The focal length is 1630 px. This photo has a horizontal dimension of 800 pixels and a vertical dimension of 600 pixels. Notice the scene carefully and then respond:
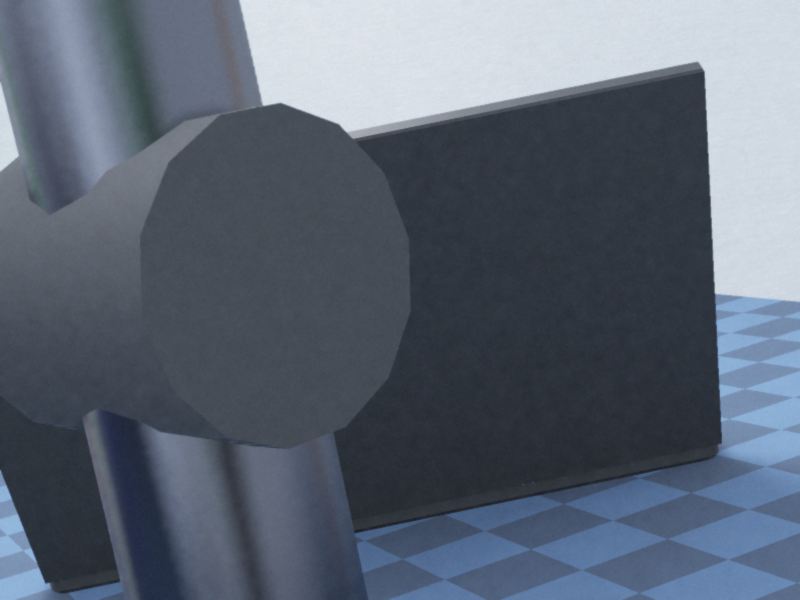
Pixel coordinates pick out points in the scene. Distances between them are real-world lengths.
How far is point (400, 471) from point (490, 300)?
9.5 centimetres

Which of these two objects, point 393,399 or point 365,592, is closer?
point 365,592

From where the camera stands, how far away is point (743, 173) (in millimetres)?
3092

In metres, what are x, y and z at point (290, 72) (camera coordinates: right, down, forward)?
(-0.206, -0.429, 3.066)

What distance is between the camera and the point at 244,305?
34.6cm

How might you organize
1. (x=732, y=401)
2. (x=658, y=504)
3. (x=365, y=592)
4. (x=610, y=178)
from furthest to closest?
1. (x=732, y=401)
2. (x=658, y=504)
3. (x=610, y=178)
4. (x=365, y=592)

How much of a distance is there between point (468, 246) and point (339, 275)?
0.949ft

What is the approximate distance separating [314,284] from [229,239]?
0.03 meters

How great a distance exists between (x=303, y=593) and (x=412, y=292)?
0.30 meters

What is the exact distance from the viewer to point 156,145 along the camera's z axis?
348 millimetres

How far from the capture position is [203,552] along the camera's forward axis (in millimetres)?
365

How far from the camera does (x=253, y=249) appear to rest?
0.35 m

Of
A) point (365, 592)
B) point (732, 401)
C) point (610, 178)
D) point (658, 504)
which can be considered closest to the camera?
point (365, 592)

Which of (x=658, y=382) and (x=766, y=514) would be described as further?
(x=658, y=382)

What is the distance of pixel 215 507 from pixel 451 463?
14.09 inches

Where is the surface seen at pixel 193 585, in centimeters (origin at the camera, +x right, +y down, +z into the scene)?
(-4.7, 6.4, 36.7)

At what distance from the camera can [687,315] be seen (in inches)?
26.96

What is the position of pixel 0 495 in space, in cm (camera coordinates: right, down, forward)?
(-23.1, 11.3, 94.2)

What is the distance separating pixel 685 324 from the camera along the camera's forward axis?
27.06 inches

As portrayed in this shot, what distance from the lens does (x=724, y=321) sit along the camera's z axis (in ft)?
3.35

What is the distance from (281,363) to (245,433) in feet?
0.06

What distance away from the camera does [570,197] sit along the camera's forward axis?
2.110 ft

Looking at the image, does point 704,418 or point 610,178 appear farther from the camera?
point 704,418
